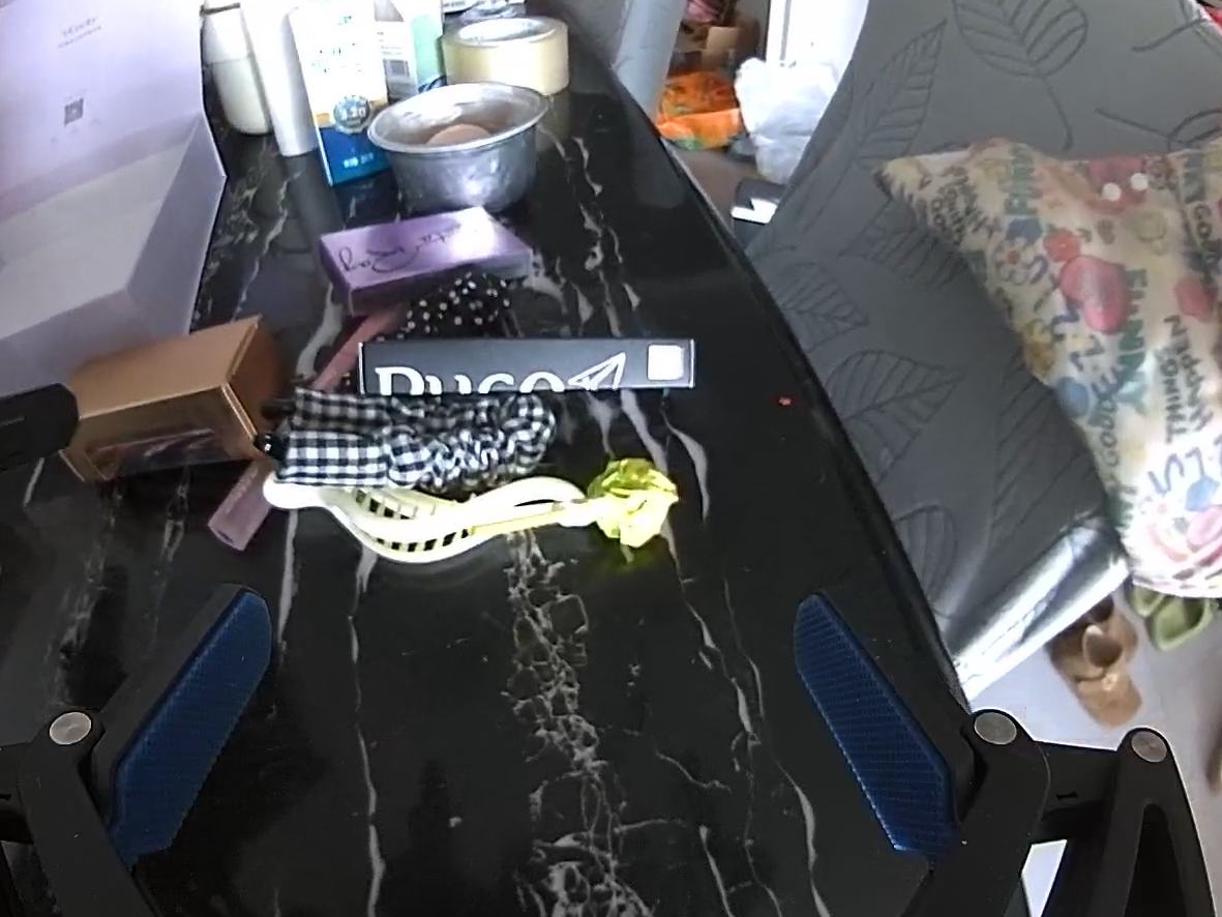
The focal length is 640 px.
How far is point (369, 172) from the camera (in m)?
0.392
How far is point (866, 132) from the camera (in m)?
0.399
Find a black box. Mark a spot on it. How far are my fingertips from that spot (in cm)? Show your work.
Where the fingertips would meet: at (538, 577), depth ≈ 12.9 cm
Black box: at (527, 367), depth ≈ 21.9 cm
Forward = object depth - fingertip depth = 21.9 - 12.9 = 9.0 cm
Right of the fingertips ≈ -0.3 cm
Down from the fingertips ≈ -4.8 cm
Total distance = √(forward² + right² + down²) = √(9.0² + (-0.3)² + (-4.8)²) = 10.2 cm
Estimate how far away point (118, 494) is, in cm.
23.2
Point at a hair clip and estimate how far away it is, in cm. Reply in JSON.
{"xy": [434, 514], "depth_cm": 20.0}
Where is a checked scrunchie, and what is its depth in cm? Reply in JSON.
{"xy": [434, 447], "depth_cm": 20.2}
